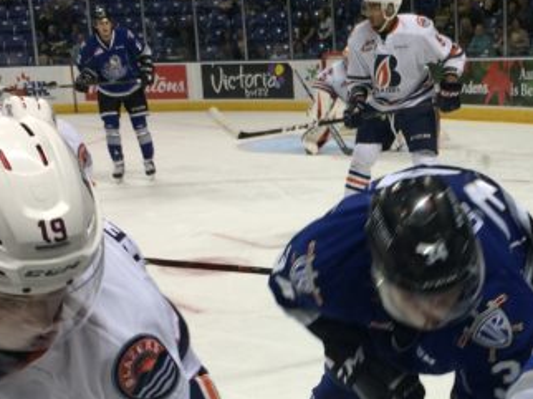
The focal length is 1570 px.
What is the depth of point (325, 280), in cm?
290.7
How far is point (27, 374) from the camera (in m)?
2.222
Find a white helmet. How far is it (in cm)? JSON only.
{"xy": [5, 232], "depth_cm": 205.4}
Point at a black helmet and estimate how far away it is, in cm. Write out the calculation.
Position in the image: (422, 252)
Edges: (406, 177), (439, 325)
Apparent span = √((439 - 406)² + (325 - 177)²) = 152 px
True span ≈ 24.6 cm
Depth = focal length × true span / apparent span = 1570 × 24.6 / 152 = 254.1 cm
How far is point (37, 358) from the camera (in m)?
2.169
